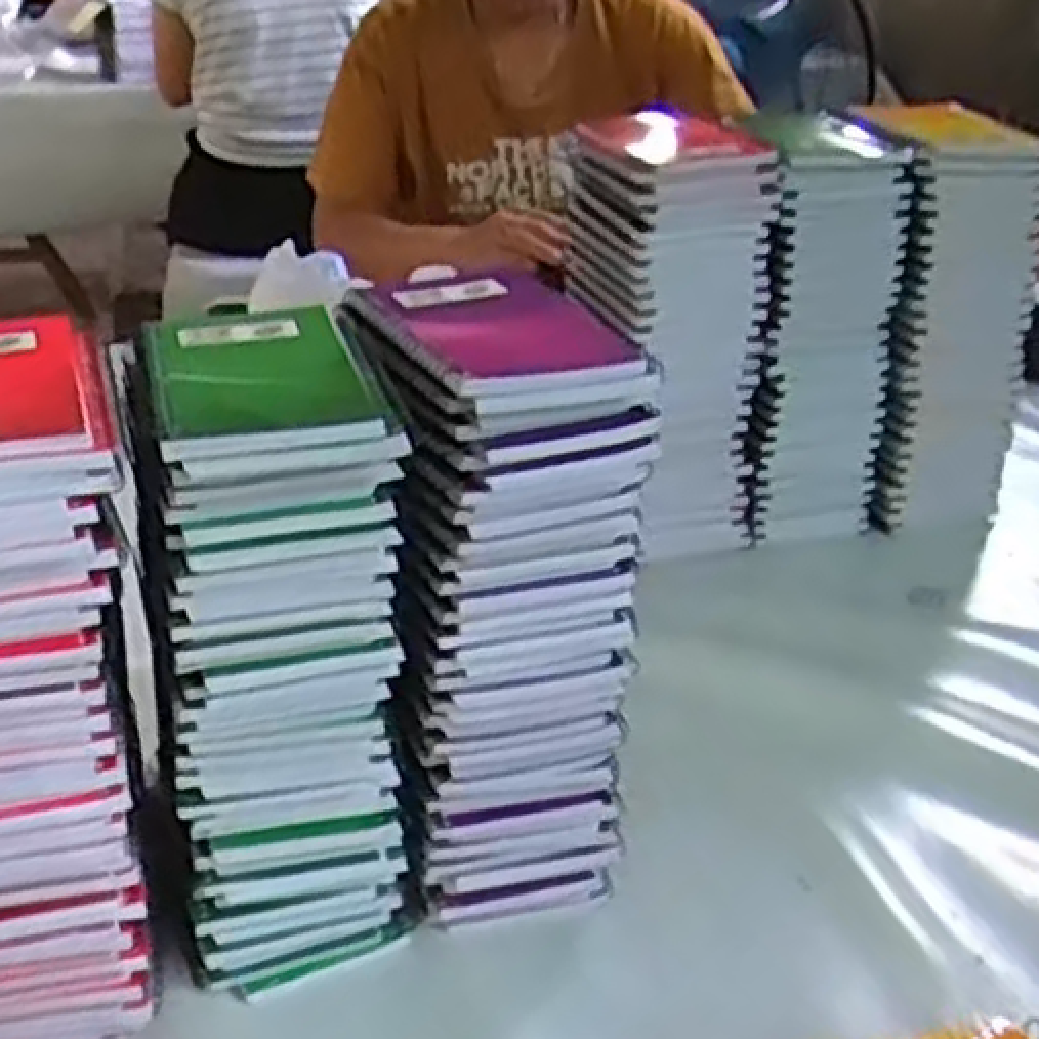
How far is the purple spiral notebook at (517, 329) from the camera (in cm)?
57.8
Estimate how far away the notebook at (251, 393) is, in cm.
54.1
